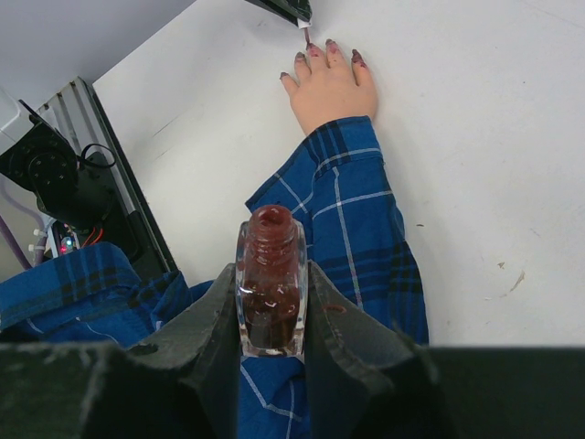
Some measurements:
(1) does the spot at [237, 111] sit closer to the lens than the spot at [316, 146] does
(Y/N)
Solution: N
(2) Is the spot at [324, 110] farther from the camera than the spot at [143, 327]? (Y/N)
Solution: Y
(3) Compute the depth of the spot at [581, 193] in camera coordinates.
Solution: about 30.9 centimetres
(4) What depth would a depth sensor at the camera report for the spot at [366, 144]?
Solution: about 33.6 centimetres
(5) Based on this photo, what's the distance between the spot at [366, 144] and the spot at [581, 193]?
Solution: about 16.9 centimetres
